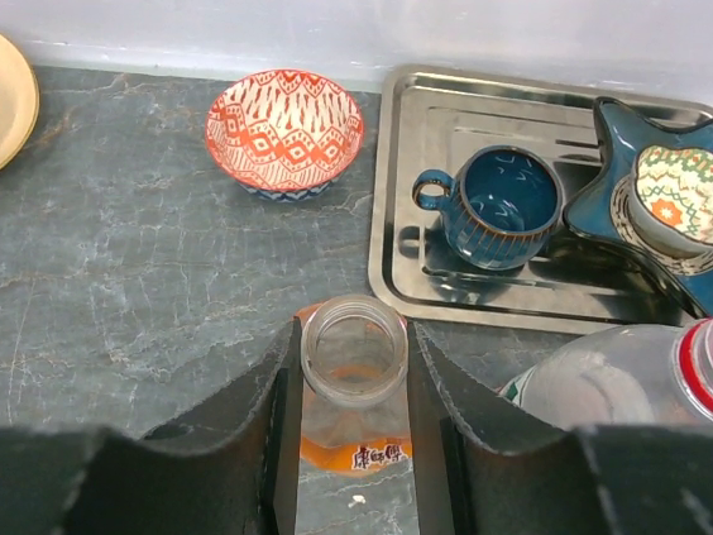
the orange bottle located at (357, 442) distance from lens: 6.7 in
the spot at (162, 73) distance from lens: 18.1 in
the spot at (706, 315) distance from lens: 13.5 in
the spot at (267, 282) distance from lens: 14.7 in
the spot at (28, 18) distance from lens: 17.4 in
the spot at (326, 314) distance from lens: 6.7 in
